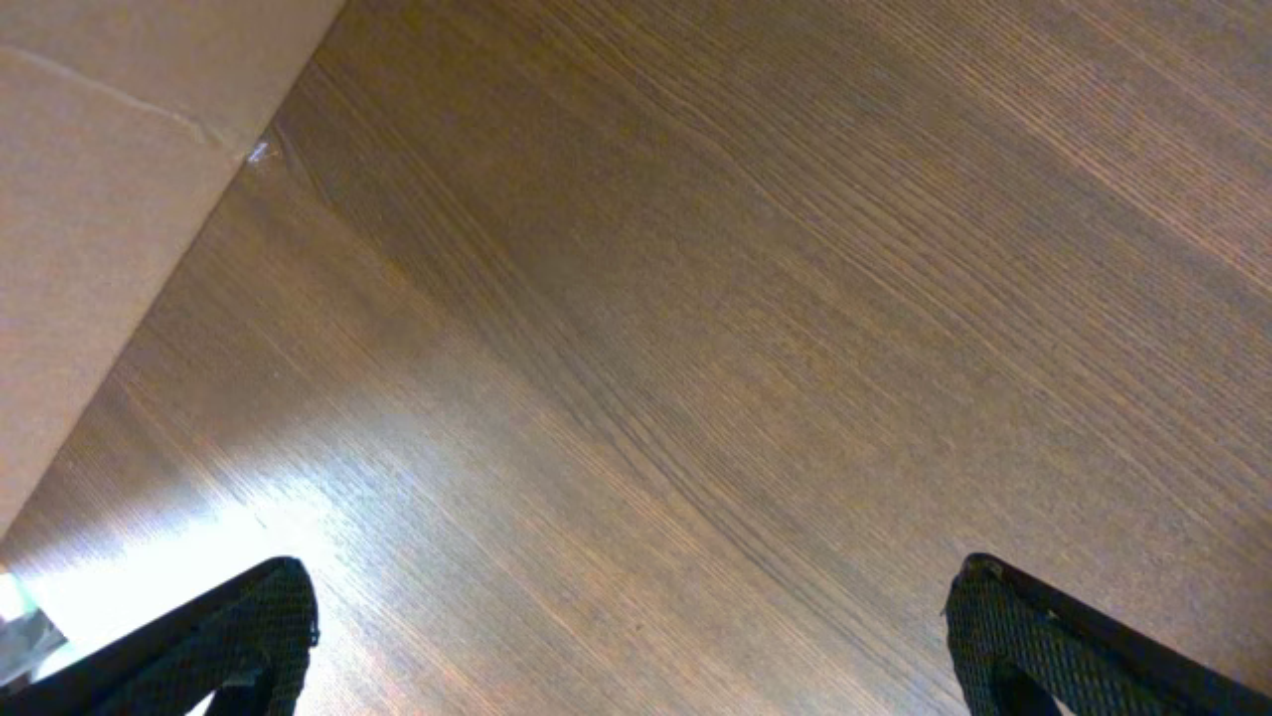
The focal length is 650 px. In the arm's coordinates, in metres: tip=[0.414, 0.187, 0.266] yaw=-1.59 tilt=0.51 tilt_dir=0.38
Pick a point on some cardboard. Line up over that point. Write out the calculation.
Cardboard: pixel (144, 80)
Going straight down, the gripper lands at: (742, 426)
Gap right in the picture ≈ -0.330 m
Gap up in the picture ≈ 0.193 m
Picture right, in the arm's axes = (cos(yaw), sin(yaw)) = (cos(-1.59), sin(-1.59)) = (-0.019, -1.000)
Picture up, in the arm's axes = (-sin(yaw), cos(yaw)) = (1.000, -0.019)
Move = gap right × picture right + gap up × picture up = -0.330 × (-0.019, -1.000) + 0.193 × (1.000, -0.019) = (0.199, 0.326) m
New position = tip + move = (0.414, 0.187) + (0.199, 0.326) = (0.613, 0.513) m
Distance to move = √(0.199² + 0.326²) = 0.382 m
Already lined up (within 0.02 m)? 0.382 ≥ 0.02, so no
